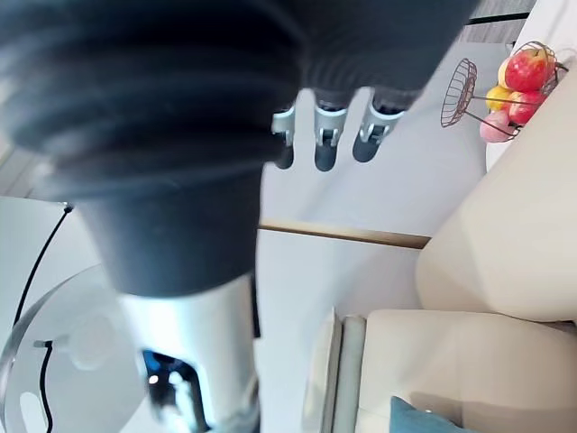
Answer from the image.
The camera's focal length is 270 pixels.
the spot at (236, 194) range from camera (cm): 6.9
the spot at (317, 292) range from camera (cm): 89.0
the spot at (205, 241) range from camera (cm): 6.5
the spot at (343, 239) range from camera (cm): 96.8
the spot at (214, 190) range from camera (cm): 6.4
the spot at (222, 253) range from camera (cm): 6.6
